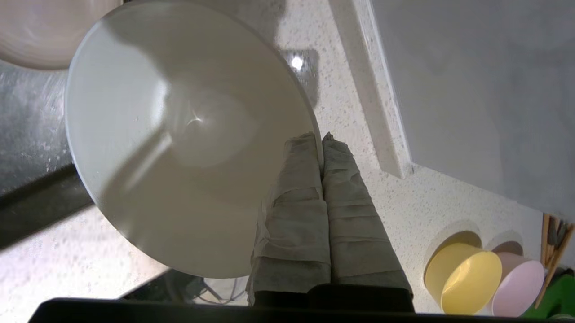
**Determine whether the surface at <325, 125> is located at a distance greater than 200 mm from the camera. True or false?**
true

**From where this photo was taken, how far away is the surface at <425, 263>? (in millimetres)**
about 444 mm

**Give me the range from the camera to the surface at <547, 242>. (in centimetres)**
about 51.1 cm

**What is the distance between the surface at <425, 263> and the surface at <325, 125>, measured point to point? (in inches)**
about 11.3 in

